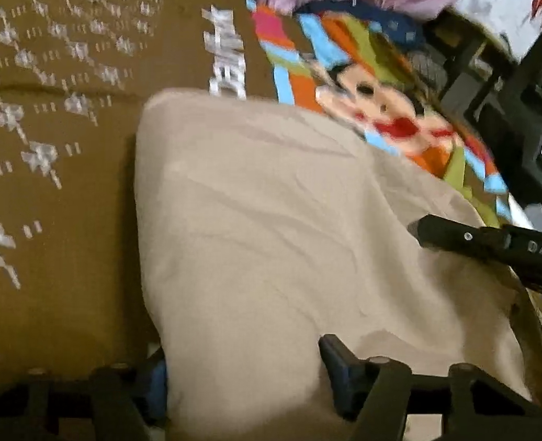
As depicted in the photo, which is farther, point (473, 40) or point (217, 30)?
point (473, 40)

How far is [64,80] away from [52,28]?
15.3 centimetres

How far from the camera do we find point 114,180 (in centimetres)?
28.4

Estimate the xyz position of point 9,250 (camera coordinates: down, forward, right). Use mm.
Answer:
(15, 198, -160)

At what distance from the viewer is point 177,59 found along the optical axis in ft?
1.657

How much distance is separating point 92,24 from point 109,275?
1.445 ft

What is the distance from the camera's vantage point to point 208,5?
2.422 feet

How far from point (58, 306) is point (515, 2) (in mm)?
1980

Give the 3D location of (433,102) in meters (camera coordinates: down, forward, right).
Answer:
(-0.254, 0.748, 0.344)

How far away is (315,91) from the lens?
0.641 m

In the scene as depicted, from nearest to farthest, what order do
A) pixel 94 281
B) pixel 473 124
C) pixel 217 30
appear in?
pixel 94 281, pixel 217 30, pixel 473 124

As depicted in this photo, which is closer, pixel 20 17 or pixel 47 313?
pixel 47 313

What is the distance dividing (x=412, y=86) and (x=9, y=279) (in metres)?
0.844

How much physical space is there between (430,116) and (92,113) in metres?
0.617

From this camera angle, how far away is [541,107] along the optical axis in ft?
2.664

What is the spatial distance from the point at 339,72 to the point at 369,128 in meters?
0.226

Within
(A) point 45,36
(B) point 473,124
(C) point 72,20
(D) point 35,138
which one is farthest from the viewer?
(B) point 473,124

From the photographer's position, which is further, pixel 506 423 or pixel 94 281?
pixel 94 281

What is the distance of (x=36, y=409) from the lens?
2.68 inches

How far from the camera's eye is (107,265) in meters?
0.228

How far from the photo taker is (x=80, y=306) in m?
0.199

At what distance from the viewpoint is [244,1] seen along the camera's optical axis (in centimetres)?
86.8

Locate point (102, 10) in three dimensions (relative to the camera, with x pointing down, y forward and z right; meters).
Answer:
(-0.347, 0.523, -0.265)
